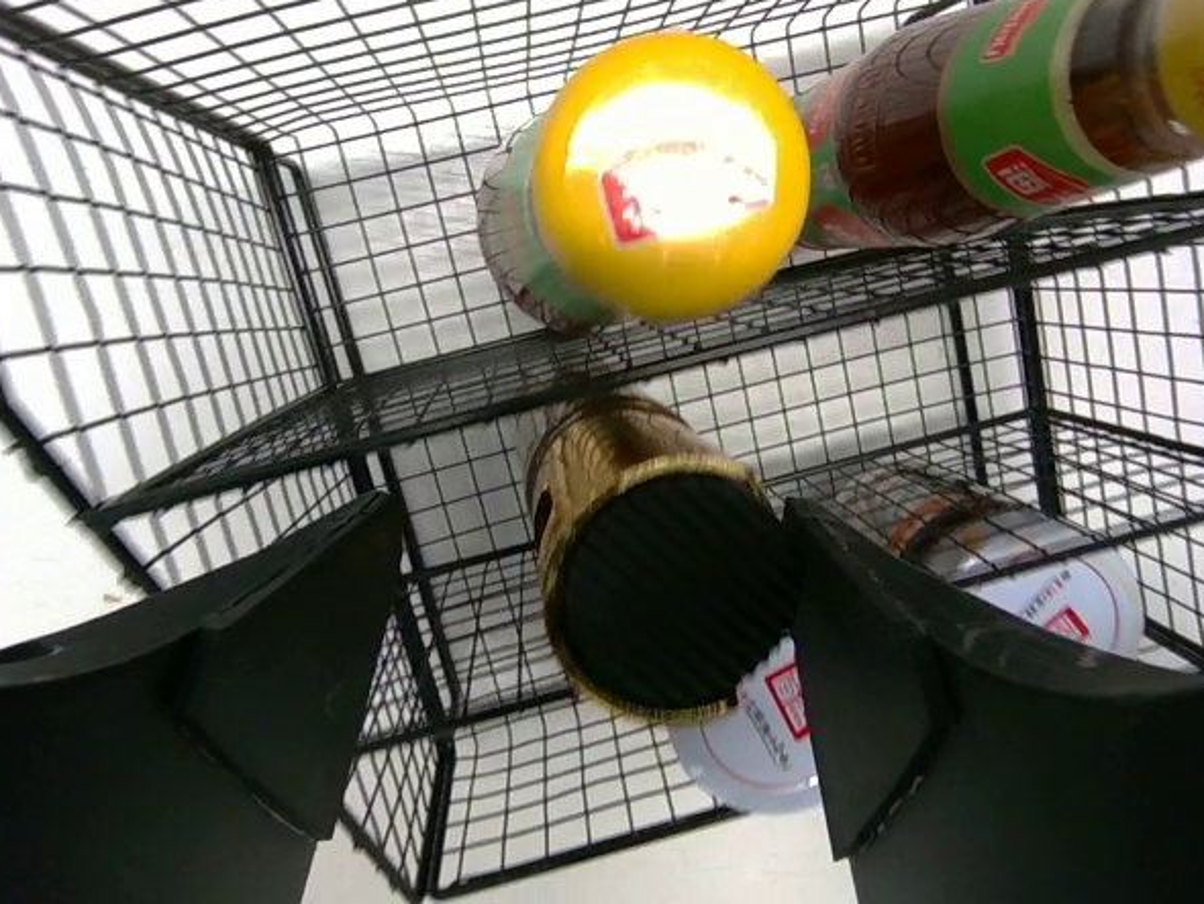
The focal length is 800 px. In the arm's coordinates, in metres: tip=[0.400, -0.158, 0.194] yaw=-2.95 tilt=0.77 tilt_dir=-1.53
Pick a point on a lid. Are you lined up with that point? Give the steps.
Lid: at (674, 170)
Going straight down, the gripper lands at: (586, 512)
Gap right in the picture ≈ 0.004 m
Gap up in the picture ≈ 0.052 m
Picture right, in the arm's axes = (cos(yaw), sin(yaw)) = (cos(-2.95), sin(-2.95)) = (-0.982, -0.190)
Picture up, in the arm's axes = (-sin(yaw), cos(yaw)) = (0.190, -0.982)
Move = gap right · picture right + gap up · picture up = 0.004 · (-0.982, -0.190) + 0.052 · (0.190, -0.982) = (0.006, -0.052) m
Target = tip + move = (0.400, -0.158) + (0.006, -0.052) = (0.406, -0.210) m
Distance to move = √(0.006² + (-0.052)²) = 0.052 m
Lined up (within 0.02 m)? 0.052 ≥ 0.02, so no
